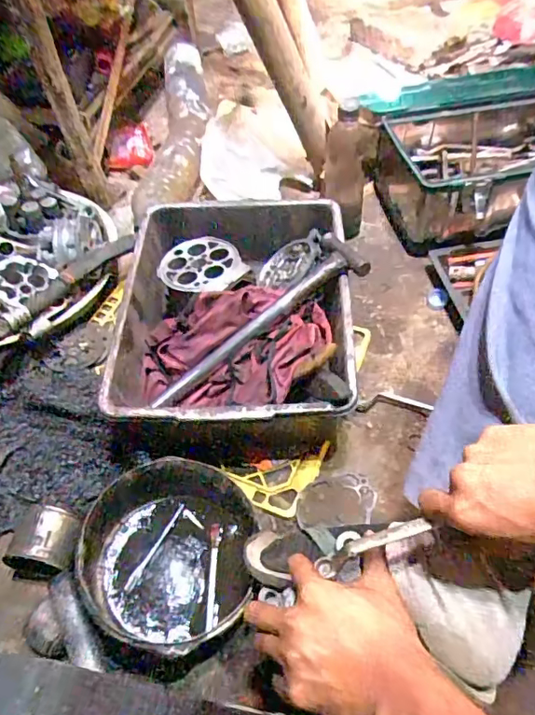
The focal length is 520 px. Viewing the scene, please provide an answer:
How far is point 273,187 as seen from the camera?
1008 millimetres

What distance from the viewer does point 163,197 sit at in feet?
3.085

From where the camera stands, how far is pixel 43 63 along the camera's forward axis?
77.3 centimetres

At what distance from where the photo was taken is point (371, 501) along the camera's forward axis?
649mm

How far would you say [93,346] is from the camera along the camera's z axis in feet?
2.642

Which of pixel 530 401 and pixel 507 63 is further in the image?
pixel 507 63

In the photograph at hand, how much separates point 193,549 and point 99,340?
366mm

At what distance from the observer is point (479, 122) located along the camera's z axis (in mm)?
983

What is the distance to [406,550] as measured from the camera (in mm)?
452

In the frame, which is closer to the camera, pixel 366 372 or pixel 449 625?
pixel 449 625

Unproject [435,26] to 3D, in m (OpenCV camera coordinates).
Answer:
(0.433, -0.851, 1.339)

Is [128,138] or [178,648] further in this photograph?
[128,138]

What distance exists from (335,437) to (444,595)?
0.969 feet

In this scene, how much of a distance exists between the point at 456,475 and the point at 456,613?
0.440 ft

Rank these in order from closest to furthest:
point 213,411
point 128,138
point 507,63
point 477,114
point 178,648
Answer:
point 178,648 < point 213,411 < point 477,114 < point 128,138 < point 507,63

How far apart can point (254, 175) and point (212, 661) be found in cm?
81.2

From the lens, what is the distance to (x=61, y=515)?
592 mm

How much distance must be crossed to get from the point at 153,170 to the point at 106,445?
531mm

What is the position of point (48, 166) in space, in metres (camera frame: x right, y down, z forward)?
(-0.398, -0.346, 0.944)

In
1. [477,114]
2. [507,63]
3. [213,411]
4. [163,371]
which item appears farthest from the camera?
[507,63]

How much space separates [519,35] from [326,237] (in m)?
1.056

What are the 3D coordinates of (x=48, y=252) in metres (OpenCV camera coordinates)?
(-0.343, -0.165, 0.816)

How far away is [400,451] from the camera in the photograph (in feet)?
2.256
